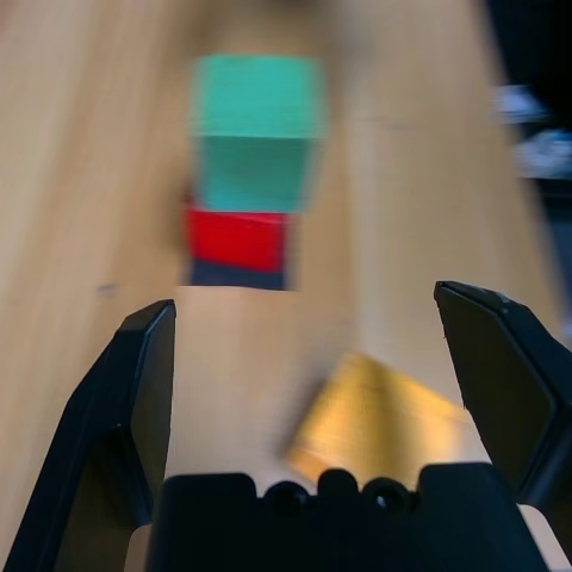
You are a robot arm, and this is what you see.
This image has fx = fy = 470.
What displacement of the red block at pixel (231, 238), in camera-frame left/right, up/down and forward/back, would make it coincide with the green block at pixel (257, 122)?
1.1 centimetres right, 3.4 centimetres up, 4.4 centimetres back

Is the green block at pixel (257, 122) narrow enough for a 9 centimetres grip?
yes

